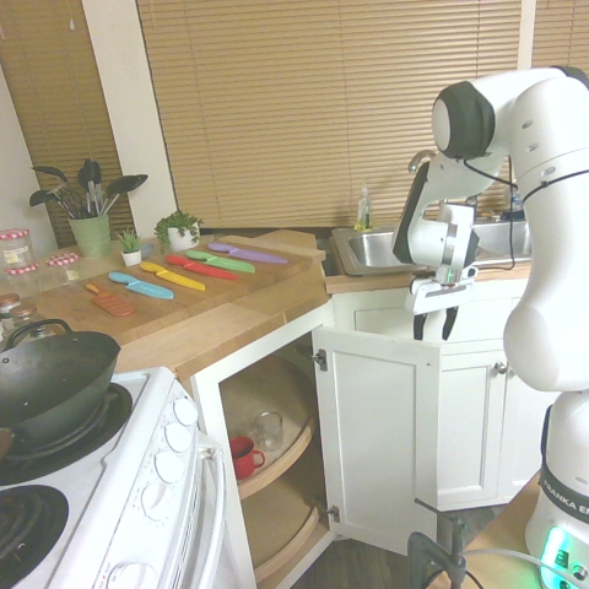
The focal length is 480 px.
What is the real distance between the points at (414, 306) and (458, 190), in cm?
33.8
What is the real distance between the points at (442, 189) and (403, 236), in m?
0.161
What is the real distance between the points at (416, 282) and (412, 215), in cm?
20.7
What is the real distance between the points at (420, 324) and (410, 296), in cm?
8.7
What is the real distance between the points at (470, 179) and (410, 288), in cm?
34.8
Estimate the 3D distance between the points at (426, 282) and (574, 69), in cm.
54.9
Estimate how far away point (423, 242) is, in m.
1.000
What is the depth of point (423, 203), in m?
0.909
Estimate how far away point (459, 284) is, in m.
1.158
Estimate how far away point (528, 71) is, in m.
0.636
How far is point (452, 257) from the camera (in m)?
0.996
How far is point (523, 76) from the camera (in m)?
0.628
